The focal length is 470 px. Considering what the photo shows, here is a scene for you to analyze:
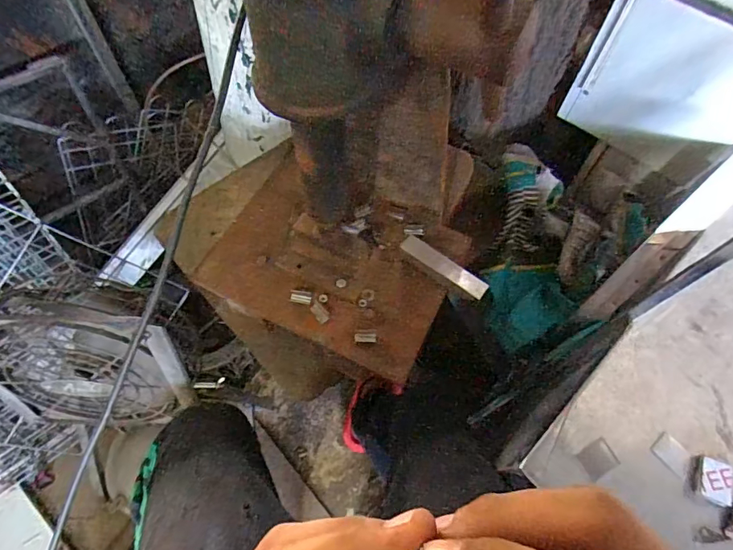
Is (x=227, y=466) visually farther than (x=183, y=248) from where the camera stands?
No

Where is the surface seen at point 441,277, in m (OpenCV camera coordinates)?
(0.095, 0.003, 0.594)

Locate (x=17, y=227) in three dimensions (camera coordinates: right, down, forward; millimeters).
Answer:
(-657, -90, 882)

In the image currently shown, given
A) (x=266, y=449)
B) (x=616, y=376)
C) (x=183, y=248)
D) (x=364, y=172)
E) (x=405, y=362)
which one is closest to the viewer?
(x=616, y=376)

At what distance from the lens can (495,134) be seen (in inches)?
30.56

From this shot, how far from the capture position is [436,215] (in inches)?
25.19

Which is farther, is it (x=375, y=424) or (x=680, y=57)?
(x=375, y=424)

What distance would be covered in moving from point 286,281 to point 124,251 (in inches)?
27.08

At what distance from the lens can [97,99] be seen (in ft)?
3.088

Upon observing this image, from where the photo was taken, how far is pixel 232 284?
24.44 inches

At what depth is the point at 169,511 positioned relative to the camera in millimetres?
453

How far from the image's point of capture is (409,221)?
0.655 meters

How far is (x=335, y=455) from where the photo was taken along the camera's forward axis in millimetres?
1088

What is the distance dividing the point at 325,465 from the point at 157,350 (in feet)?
2.068

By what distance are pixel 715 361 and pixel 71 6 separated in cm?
111.8

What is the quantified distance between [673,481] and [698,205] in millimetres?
308

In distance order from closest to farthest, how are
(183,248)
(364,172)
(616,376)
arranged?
(616,376) → (364,172) → (183,248)

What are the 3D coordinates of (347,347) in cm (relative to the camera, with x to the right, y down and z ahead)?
(-2.3, 8.9, 57.2)

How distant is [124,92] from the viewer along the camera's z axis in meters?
0.994

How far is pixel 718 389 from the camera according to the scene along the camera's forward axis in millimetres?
466

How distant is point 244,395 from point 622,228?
88.1 centimetres

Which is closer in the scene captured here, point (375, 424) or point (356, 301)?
point (356, 301)

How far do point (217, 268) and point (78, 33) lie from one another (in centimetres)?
60.5
